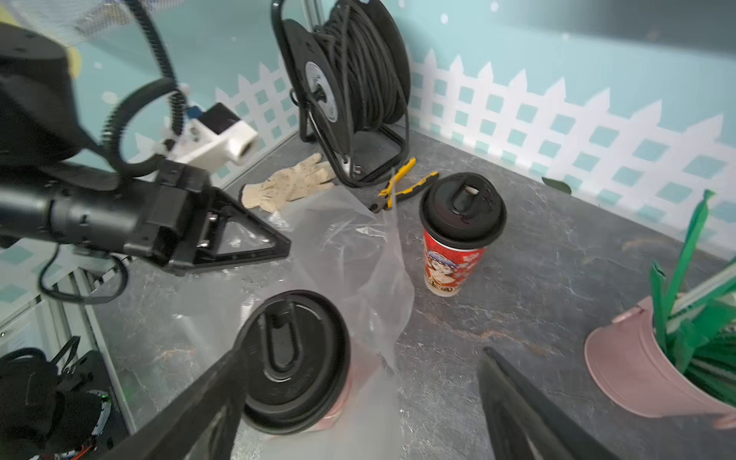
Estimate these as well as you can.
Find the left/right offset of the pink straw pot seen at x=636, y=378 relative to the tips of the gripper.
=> Right 11.0 inches.
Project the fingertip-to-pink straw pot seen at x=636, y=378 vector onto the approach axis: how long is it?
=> 4.3 inches.
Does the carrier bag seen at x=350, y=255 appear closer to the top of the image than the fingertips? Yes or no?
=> Yes.
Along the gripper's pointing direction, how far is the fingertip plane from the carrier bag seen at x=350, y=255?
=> 12.8 inches.
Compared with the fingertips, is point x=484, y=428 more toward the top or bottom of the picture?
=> Bottom.
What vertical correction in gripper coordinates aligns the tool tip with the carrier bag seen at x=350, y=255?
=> Down 6.5 inches.
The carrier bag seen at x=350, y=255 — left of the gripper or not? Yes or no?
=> Yes.
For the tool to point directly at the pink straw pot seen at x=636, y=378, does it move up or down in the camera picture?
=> Down.
